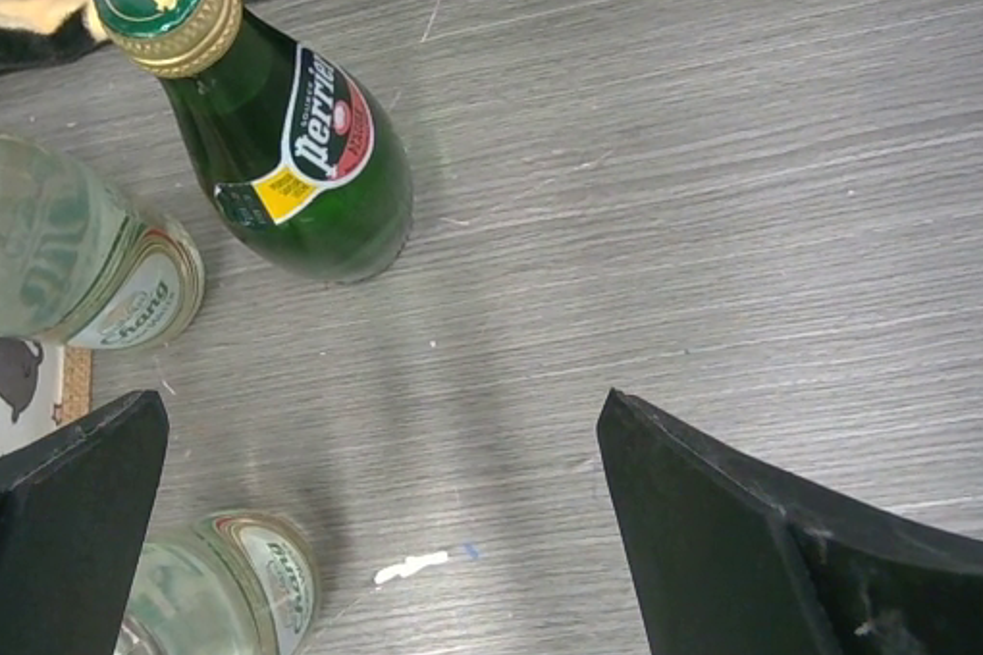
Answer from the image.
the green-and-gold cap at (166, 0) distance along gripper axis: 6 centimetres
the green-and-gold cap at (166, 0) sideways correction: left by 4 centimetres
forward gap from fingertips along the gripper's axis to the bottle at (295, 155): 8 centimetres
